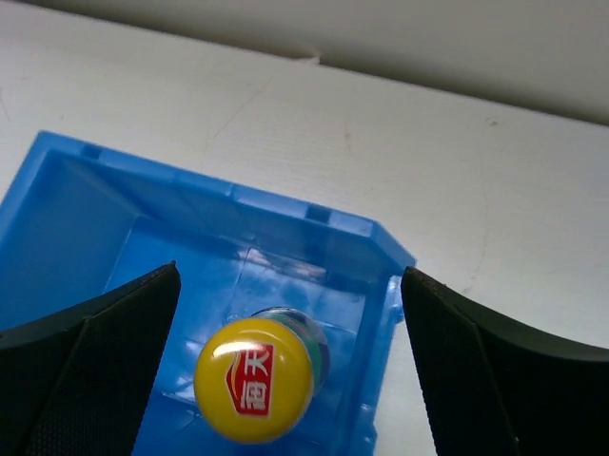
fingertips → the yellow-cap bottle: 2.1 in
